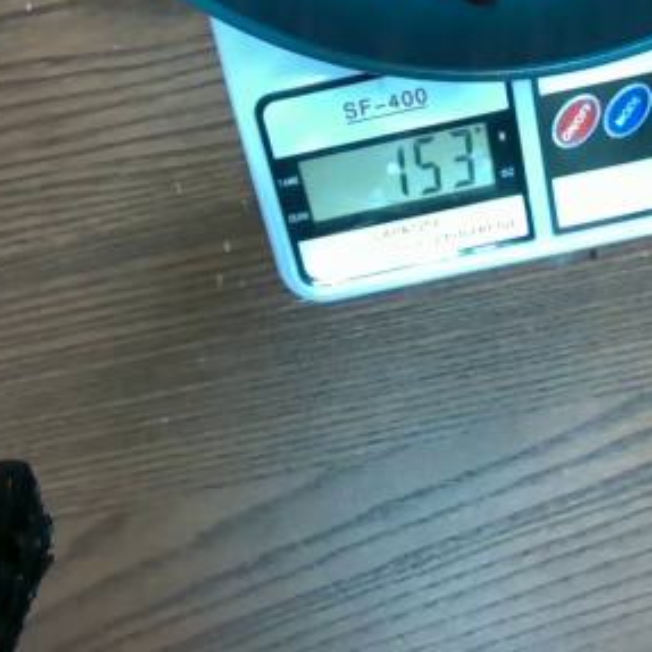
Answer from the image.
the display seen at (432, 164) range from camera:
20.5 cm.
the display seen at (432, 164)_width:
1.8 cm.
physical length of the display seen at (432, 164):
5.2 cm.
